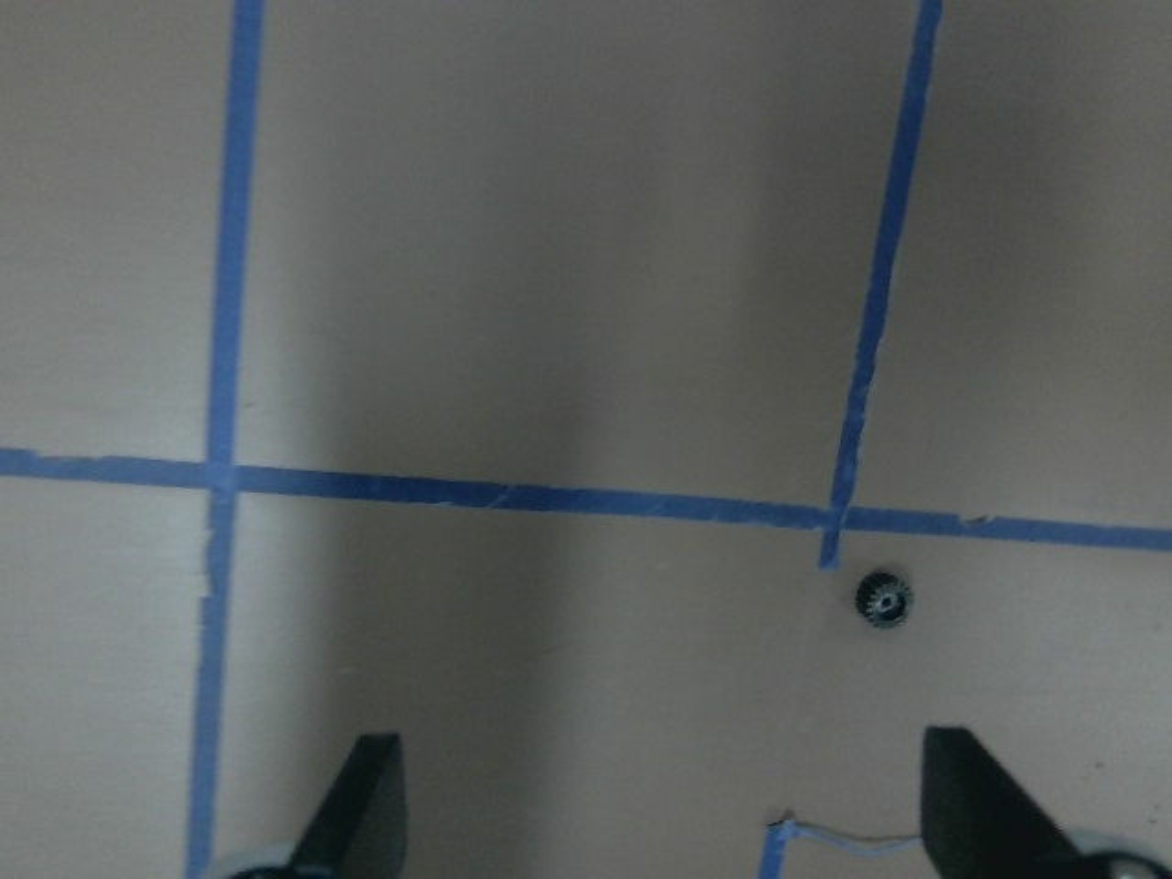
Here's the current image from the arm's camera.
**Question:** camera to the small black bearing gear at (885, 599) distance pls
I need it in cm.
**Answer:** Looks like 36.4 centimeters.

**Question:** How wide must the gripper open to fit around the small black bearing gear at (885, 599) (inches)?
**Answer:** Just about 1.0 inches.

